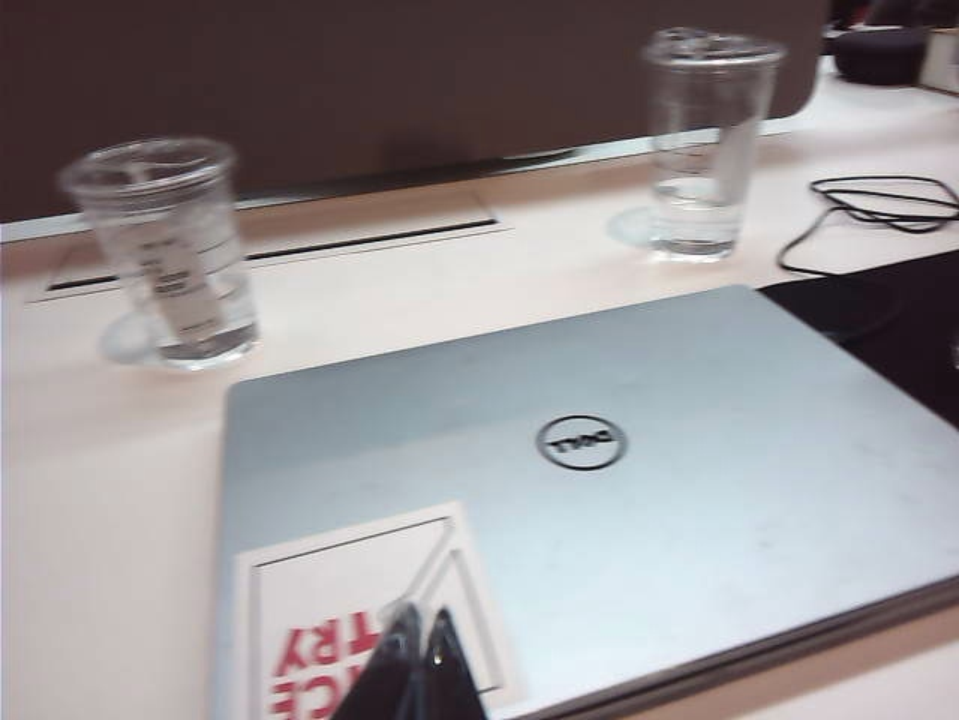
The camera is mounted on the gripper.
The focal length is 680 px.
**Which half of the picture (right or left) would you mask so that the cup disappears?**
Left

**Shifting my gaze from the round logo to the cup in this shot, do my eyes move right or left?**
Left

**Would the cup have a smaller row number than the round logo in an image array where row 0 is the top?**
Yes

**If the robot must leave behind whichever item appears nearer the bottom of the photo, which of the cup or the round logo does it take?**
The cup

